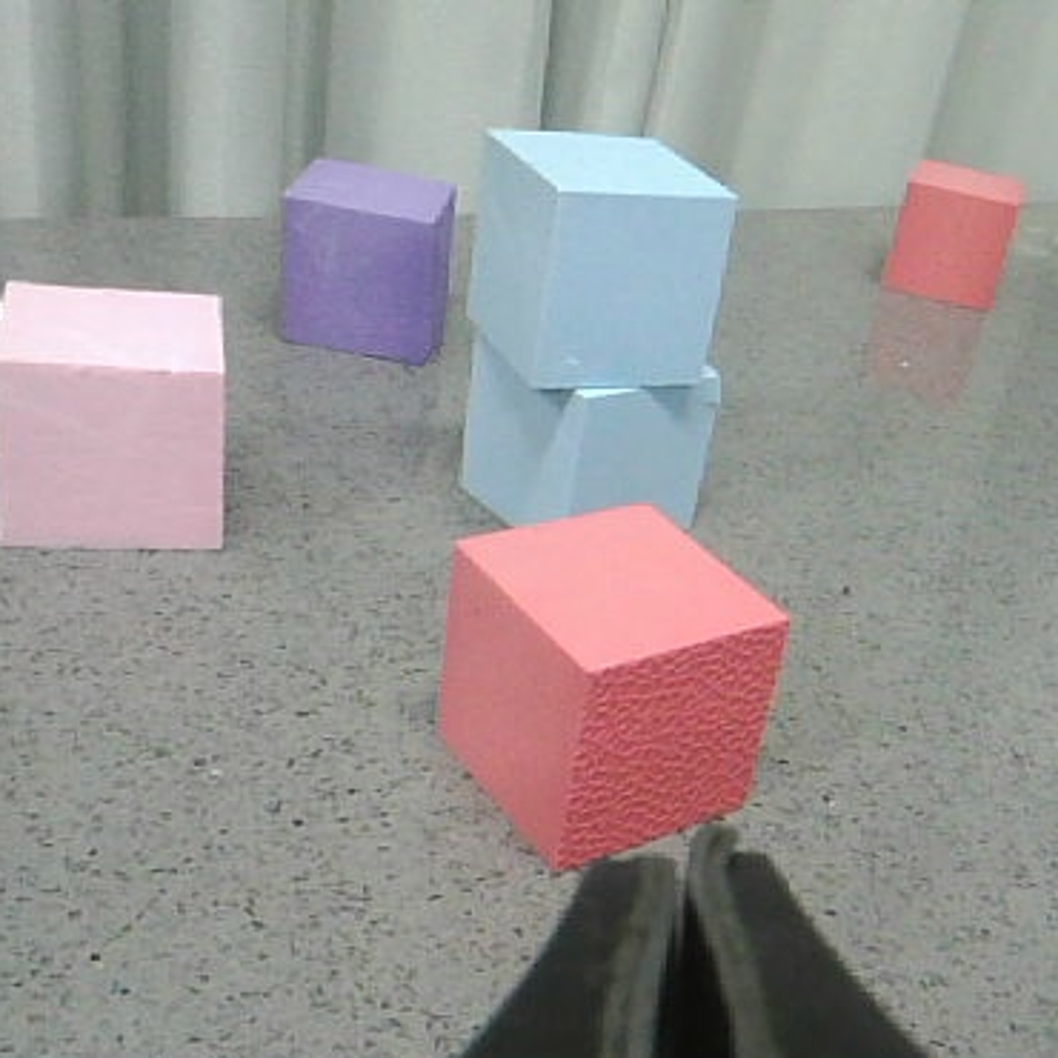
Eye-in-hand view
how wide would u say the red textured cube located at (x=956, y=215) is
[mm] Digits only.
61
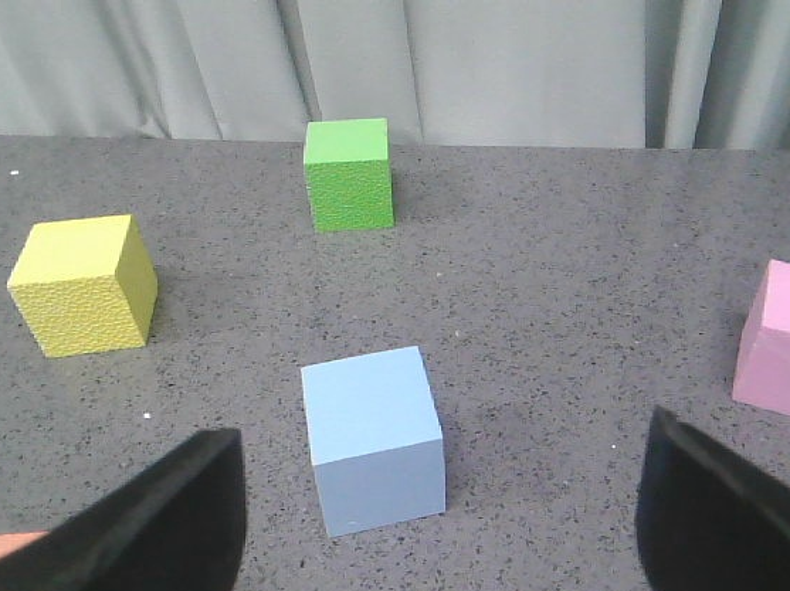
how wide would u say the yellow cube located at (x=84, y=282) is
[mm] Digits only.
87
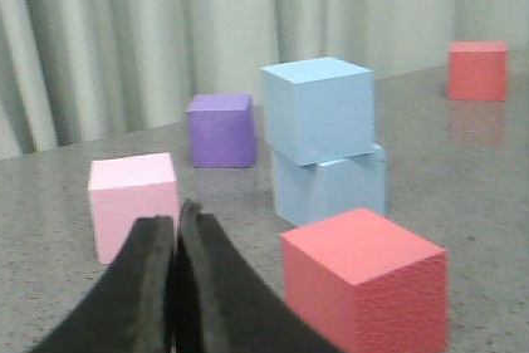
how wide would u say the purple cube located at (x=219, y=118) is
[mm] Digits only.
64
